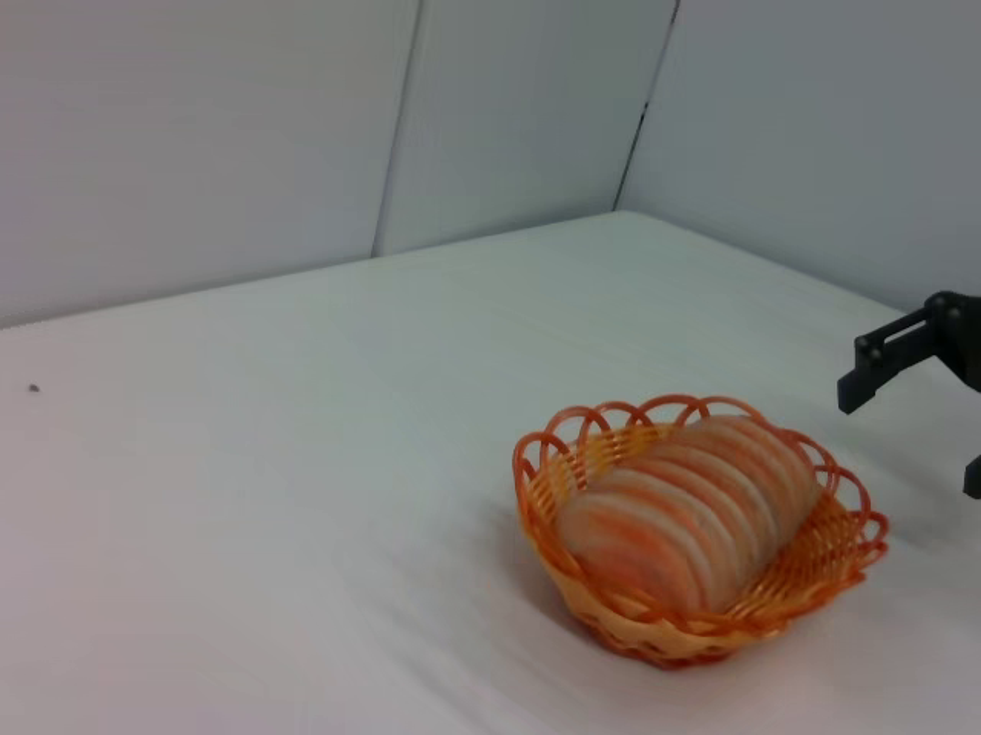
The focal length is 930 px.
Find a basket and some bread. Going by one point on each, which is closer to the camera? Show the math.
Basket: pixel (839, 539), depth: about 37.4 cm
Bread: pixel (679, 527), depth: about 32.0 cm
Comparison: 32.0 < 37.4
Closer to the camera: bread
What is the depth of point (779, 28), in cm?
80.7
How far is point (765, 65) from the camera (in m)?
0.822
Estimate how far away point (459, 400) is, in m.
0.464
